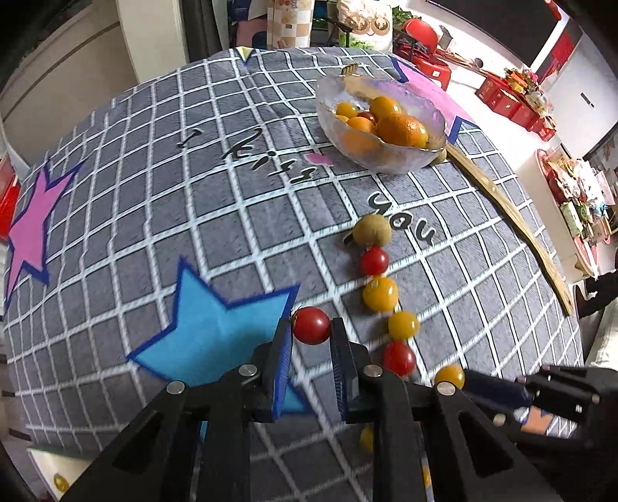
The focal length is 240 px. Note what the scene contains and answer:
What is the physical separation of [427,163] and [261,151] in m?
0.142

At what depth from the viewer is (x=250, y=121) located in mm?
202

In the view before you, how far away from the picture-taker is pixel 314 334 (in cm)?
11.3

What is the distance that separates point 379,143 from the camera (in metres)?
0.147

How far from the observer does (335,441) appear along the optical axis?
0.124 m

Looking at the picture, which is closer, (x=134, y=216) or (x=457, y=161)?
(x=134, y=216)

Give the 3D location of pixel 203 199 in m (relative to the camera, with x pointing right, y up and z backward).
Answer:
(-0.084, 0.050, -0.168)

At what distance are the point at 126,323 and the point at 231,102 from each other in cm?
24.2

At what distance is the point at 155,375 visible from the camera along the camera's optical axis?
0.406 feet

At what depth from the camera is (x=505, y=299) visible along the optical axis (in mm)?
172

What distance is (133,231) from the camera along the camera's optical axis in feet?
0.502

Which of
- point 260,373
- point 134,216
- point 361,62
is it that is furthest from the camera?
point 361,62

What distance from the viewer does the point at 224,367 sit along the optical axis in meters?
0.133

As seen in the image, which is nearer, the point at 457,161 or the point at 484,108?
the point at 457,161

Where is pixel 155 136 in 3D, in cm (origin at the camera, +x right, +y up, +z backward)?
(-16.7, 13.6, -18.9)

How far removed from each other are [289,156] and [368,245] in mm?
103

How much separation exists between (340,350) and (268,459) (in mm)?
105
